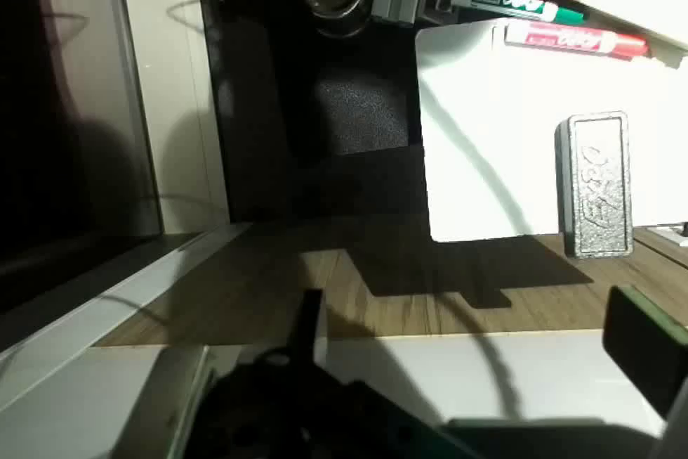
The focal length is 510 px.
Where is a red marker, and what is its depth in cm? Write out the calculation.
Pixel: (573, 37)
Endpoints: (504, 30), (648, 49)
Apparent span = √((648 - 504)² + (49 - 30)²) = 145 px
True span ≈ 12.5 cm
Depth = focal length · true span / apparent span = 510 · 12.5 / 145 = 44.0 cm
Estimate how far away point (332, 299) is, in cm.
88.4
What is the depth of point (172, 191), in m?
1.62
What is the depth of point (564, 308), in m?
0.75
